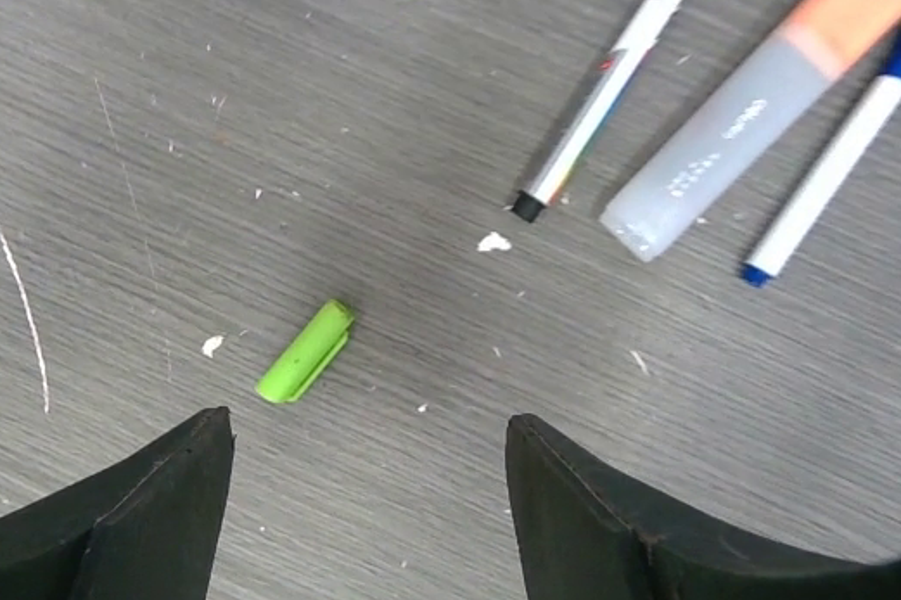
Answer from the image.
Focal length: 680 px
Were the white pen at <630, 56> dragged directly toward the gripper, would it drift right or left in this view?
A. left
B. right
A
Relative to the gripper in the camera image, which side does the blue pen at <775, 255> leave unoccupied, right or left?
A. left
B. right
A
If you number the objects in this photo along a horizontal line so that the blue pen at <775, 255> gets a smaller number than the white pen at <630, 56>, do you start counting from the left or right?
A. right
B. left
A
